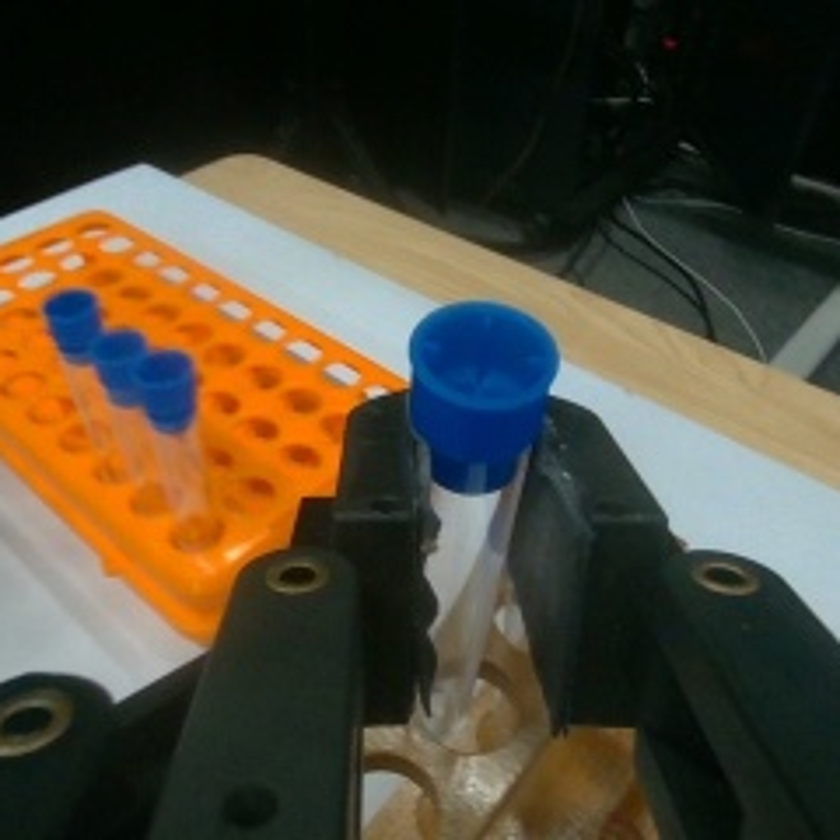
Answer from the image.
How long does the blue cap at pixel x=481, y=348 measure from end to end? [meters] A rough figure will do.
0.02
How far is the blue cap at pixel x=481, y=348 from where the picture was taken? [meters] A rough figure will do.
0.07
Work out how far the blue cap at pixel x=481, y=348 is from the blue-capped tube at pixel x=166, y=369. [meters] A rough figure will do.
0.15
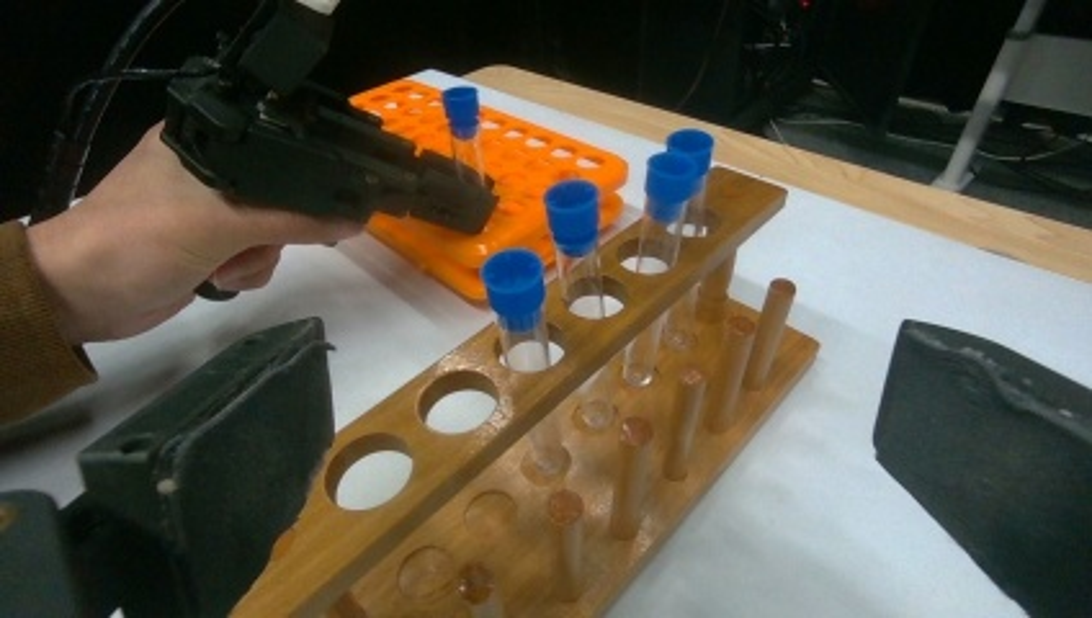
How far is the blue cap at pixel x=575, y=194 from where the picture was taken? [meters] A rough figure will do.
0.17
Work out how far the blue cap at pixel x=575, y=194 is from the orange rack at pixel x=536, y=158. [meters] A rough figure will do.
0.19
